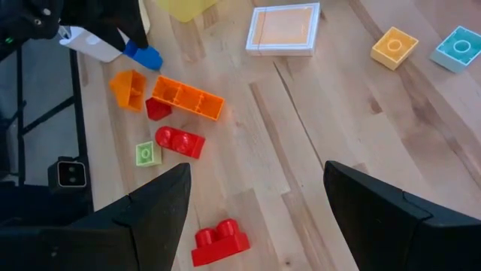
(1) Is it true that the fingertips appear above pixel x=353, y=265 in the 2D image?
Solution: yes
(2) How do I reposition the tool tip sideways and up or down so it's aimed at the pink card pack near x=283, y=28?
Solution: 0.047 m to the right; 0.072 m up
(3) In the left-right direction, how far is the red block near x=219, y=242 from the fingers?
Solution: 0.033 m to the left
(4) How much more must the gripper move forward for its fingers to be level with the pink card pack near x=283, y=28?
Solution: around 0.255 m
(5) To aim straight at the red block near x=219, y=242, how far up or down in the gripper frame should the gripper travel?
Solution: 0.159 m down
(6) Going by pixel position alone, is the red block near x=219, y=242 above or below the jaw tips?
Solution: below
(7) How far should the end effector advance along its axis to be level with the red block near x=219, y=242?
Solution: around 0.122 m
